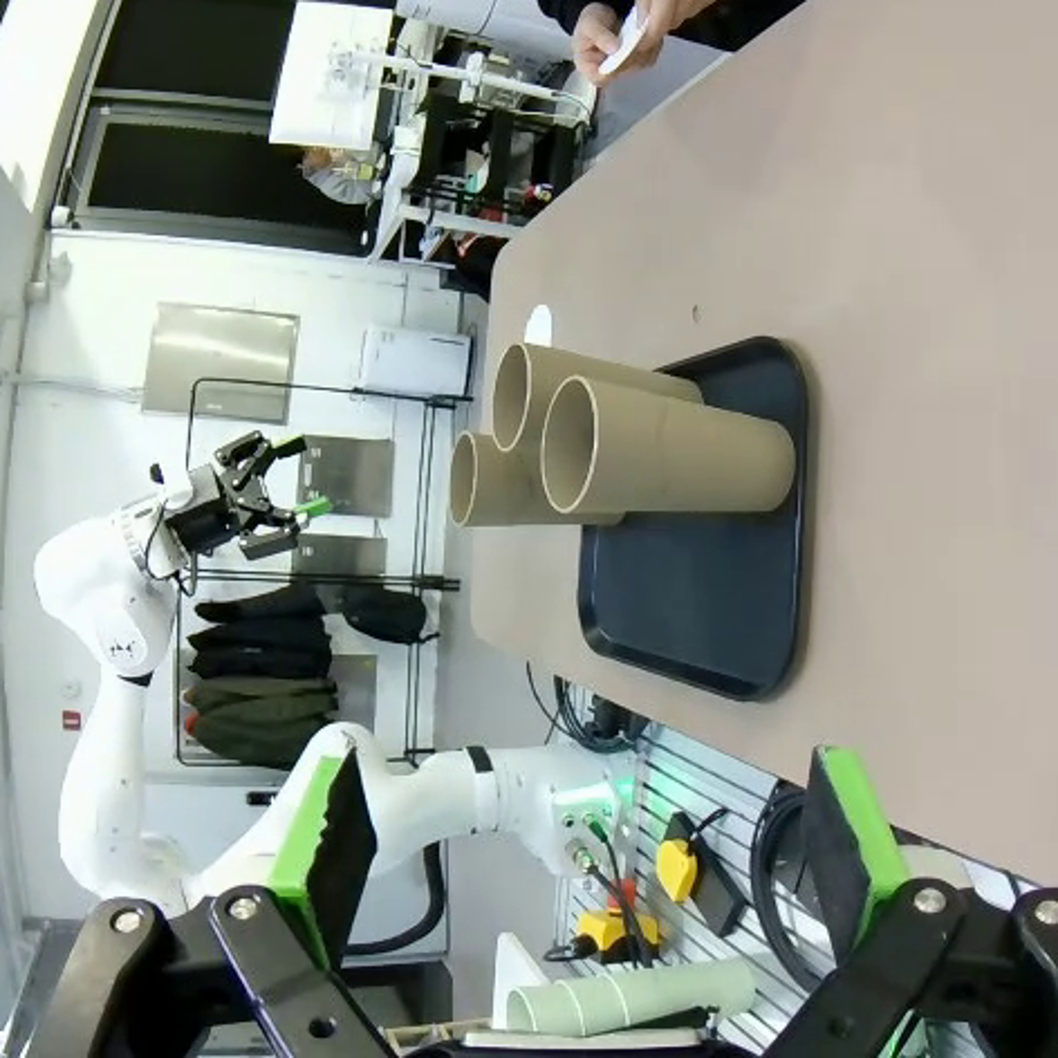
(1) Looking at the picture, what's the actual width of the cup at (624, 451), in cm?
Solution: about 7.1 cm
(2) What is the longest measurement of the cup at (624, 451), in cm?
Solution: about 17.0 cm
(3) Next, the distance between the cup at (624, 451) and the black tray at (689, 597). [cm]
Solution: about 21.7 cm
